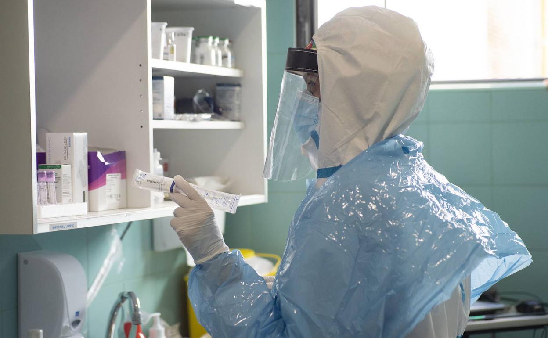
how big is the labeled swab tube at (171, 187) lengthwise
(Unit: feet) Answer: roughly 0.6 ft
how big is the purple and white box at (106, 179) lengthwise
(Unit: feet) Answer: roughly 0.4 ft
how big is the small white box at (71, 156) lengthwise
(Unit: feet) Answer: roughly 0.4 ft
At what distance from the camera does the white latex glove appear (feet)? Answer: roughly 5.1 ft
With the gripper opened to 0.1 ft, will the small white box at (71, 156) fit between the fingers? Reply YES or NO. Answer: NO
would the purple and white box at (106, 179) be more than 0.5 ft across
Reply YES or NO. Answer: NO
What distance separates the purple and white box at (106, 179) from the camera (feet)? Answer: roughly 5.7 ft
